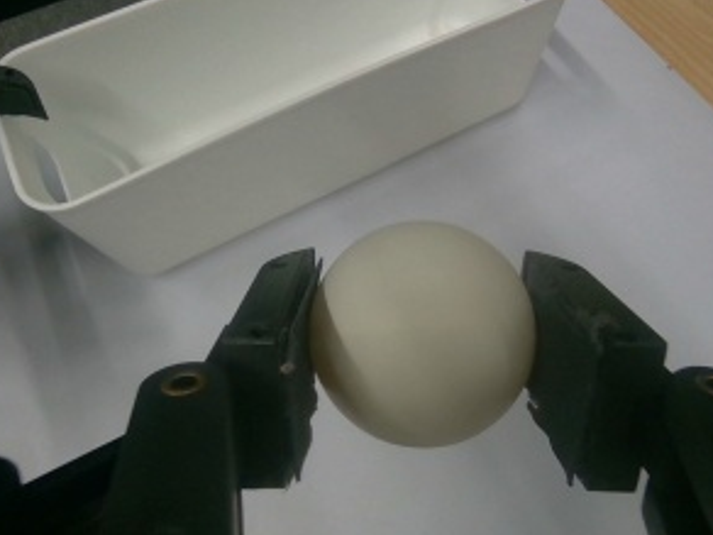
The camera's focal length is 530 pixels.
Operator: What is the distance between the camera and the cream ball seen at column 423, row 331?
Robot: 8.5 centimetres.
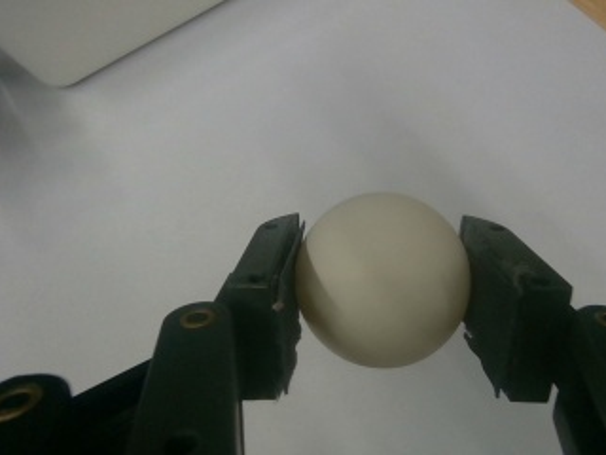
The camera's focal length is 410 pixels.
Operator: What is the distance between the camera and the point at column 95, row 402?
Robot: 6.6 centimetres.
